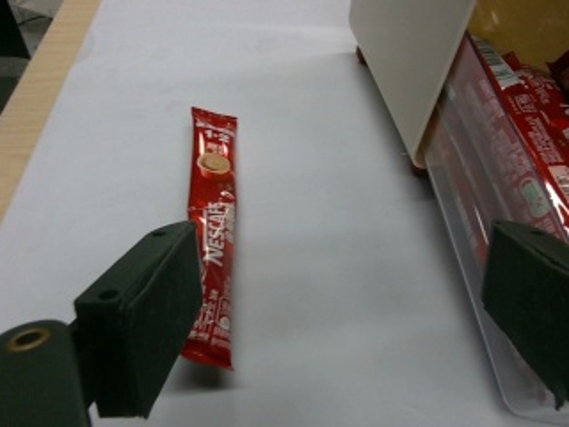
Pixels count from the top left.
Give the pixel coordinates of a sachet. Answer "none" if you can't see it.
=> (212, 221)
